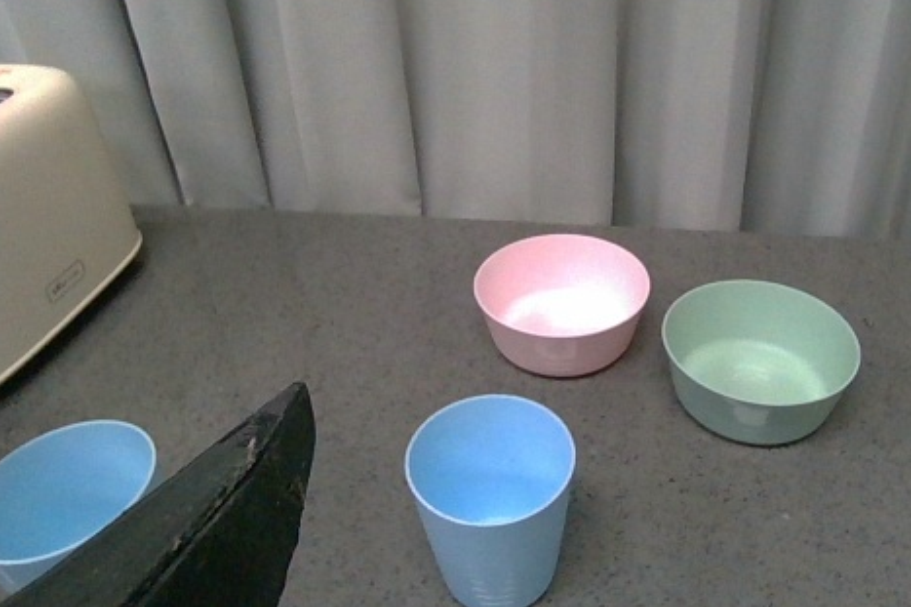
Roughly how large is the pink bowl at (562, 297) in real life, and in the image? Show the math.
Real size ≈ 11.2 cm
Opposite edges: (480, 305), (642, 305)
Size in the image = 642 - 480 = 162 px
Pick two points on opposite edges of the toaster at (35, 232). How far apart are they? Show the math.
Real size ≈ 20.5 cm
Opposite edges: (35, 67), (35, 354)
Size in the image = 354 - 67 = 287 px
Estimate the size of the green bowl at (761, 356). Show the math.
Real size ≈ 11.7 cm
Opposite edges: (670, 363), (859, 363)
Size in the image = 859 - 670 = 189 px
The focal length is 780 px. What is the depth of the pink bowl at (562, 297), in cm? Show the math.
Distance from the camera = focal length × real size / size in the image = 780 × 11.2 / 162 = 53.9 cm
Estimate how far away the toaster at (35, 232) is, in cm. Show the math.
Distance from the camera = focal length × real size / size in the image = 780 × 20.5 / 287 = 55.7 cm
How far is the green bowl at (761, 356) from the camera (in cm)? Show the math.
Distance from the camera = focal length × real size / size in the image = 780 × 11.7 / 189 = 48.3 cm
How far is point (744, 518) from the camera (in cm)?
41.8
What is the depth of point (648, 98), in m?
0.648
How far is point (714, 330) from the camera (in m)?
0.531
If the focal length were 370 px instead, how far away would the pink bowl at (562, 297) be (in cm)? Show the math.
Distance from the camera = focal length × real size / size in the image = 370 × 11.2 / 162 = 25.6 cm
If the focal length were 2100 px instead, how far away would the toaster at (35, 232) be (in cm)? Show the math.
Distance from the camera = focal length × real size / size in the image = 2100 × 20.5 / 287 = 150.0 cm
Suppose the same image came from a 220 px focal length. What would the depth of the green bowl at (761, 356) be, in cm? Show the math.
Distance from the camera = focal length × real size / size in the image = 220 × 11.7 / 189 = 13.6 cm
